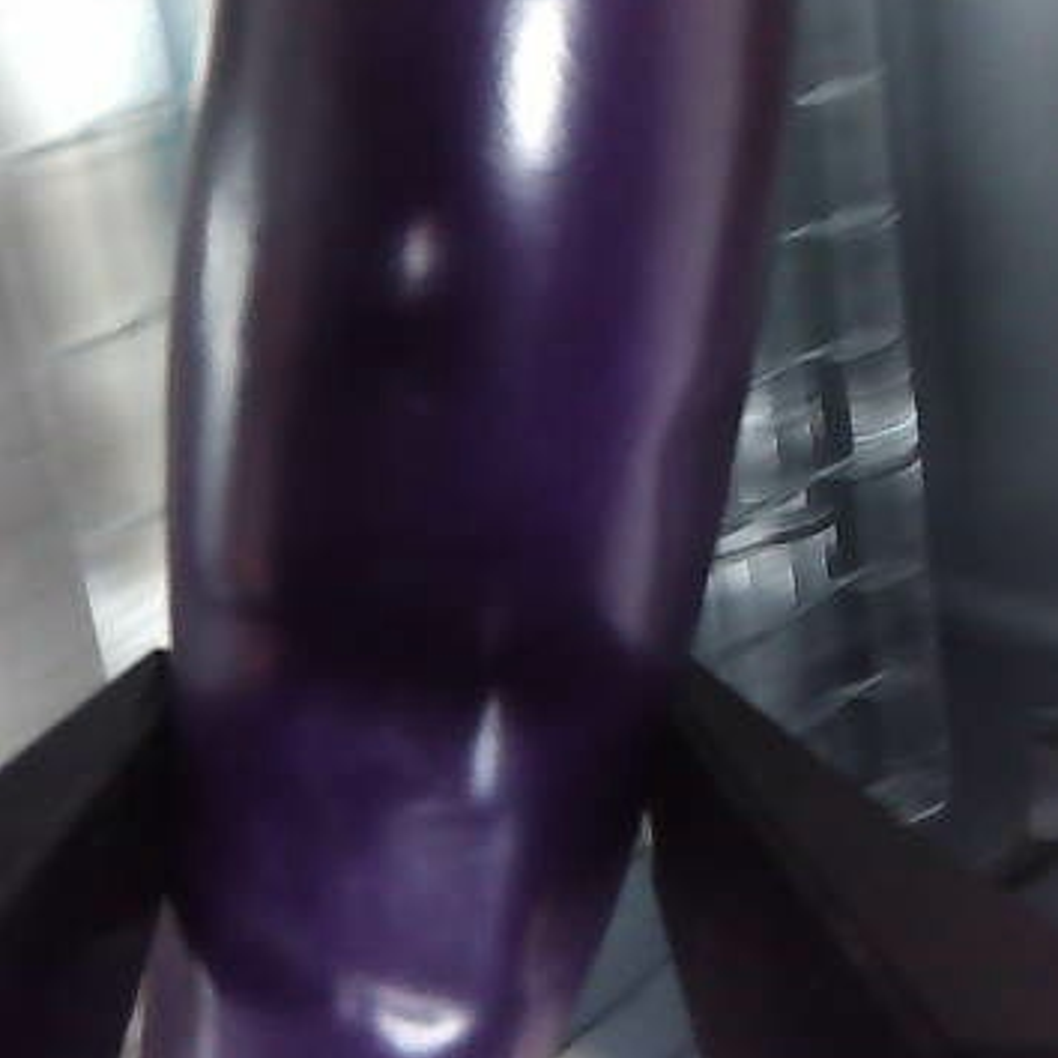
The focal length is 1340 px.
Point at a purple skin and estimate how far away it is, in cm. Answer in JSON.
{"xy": [476, 240], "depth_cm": 8.8}
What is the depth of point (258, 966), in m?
0.10
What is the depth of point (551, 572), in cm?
9.6
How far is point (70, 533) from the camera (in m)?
0.24
